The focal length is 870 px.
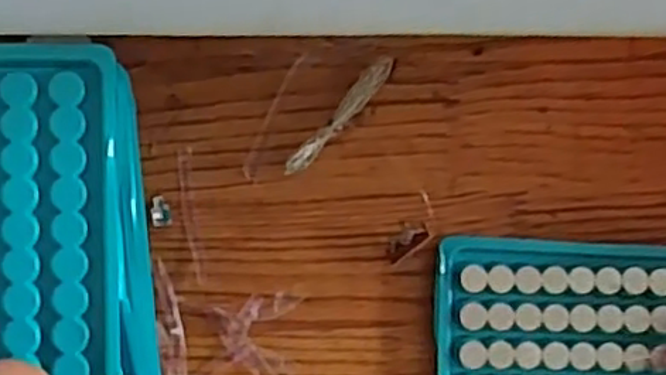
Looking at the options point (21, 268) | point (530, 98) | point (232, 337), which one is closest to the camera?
point (21, 268)

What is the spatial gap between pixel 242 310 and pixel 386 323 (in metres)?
0.063

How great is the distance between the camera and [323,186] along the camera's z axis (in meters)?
0.370

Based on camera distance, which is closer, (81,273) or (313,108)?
(81,273)

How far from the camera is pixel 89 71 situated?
28.4 centimetres

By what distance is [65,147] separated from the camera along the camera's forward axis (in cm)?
28.1

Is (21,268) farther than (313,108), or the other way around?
(313,108)

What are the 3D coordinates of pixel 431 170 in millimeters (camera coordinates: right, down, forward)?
(43, -7, 386)

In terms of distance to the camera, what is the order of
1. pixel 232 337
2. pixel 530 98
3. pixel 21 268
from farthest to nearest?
1. pixel 530 98
2. pixel 232 337
3. pixel 21 268

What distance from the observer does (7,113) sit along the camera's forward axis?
0.280 meters

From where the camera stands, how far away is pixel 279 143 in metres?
0.371

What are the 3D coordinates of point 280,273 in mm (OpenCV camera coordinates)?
(-22, 37, 367)

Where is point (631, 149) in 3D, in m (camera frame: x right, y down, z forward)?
(0.132, -0.017, 0.399)

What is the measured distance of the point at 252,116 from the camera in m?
0.371

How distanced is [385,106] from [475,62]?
46 millimetres

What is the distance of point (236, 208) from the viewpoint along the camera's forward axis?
367 millimetres

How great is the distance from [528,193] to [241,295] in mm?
134

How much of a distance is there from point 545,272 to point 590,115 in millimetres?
78

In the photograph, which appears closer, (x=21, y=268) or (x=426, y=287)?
(x=21, y=268)

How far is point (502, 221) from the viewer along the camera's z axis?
1.265 ft

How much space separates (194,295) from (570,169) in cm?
17.4

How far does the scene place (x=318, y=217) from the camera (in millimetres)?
370
